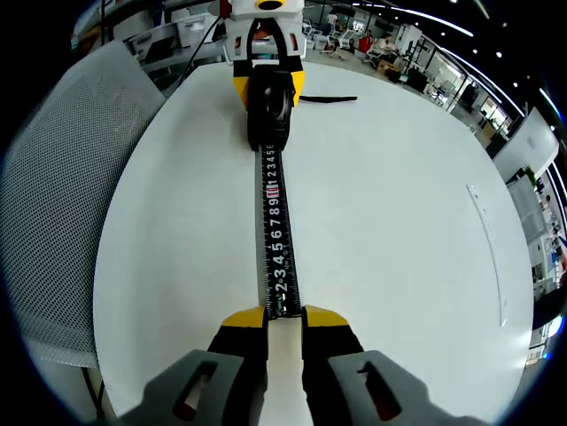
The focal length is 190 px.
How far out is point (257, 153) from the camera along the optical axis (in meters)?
0.19

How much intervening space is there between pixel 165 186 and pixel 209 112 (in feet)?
0.47

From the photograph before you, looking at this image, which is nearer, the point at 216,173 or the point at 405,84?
the point at 216,173

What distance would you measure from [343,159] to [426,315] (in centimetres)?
19.7

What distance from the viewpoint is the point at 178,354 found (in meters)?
0.10

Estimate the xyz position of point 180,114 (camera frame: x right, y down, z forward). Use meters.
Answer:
(-0.166, -0.166, 0.227)

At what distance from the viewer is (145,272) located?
0.405ft

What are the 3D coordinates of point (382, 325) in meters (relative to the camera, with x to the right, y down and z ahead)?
(0.082, 0.090, 0.126)

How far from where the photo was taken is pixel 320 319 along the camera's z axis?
0.281ft

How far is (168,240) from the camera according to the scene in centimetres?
14.0

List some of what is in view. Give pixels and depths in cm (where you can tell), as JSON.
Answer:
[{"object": "blade", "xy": [272, 222], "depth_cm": 14.9}, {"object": "thin black cord", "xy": [328, 100]}, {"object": "case", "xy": [270, 106], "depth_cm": 15.2}]

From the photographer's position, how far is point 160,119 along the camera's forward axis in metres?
0.22

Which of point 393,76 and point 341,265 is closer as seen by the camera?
point 341,265

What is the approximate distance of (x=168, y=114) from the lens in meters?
0.23

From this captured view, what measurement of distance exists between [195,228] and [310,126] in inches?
7.51

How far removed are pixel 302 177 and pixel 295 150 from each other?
0.132 ft

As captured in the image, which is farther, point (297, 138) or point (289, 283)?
point (297, 138)

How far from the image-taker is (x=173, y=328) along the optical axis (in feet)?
0.35
